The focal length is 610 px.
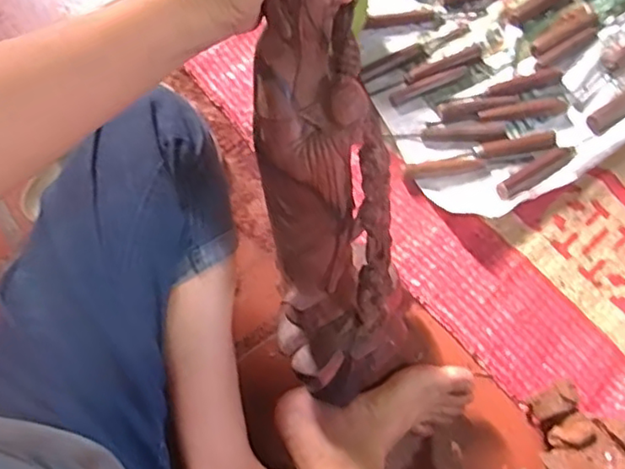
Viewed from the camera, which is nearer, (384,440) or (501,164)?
(384,440)

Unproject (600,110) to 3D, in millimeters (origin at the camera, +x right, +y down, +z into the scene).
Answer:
(361, -155, 753)

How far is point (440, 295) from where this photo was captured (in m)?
0.691

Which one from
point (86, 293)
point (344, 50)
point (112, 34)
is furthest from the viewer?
point (86, 293)

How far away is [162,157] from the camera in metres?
0.504

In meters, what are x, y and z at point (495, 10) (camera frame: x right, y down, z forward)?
(0.249, -0.305, 0.824)

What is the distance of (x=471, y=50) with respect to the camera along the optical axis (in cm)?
80.3

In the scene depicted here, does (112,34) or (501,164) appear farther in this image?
(501,164)

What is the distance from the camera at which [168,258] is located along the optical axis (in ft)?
1.659

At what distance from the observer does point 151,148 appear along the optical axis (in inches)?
19.79

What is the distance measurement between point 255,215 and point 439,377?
291 mm

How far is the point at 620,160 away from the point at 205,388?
567 mm

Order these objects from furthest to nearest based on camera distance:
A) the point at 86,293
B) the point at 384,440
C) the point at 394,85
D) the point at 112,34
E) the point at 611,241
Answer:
1. the point at 394,85
2. the point at 611,241
3. the point at 384,440
4. the point at 86,293
5. the point at 112,34

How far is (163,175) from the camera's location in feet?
1.640

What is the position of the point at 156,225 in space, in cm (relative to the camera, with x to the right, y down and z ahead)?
(-12.5, -0.7, 49.8)

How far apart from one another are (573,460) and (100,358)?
0.426 meters

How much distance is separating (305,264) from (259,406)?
0.841ft

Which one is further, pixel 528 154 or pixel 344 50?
pixel 528 154

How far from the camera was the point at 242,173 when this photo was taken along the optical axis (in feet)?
2.509

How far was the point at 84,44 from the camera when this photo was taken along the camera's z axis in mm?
333

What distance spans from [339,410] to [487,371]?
18.7cm

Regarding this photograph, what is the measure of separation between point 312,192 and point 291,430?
0.825 feet

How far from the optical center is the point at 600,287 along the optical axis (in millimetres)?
684
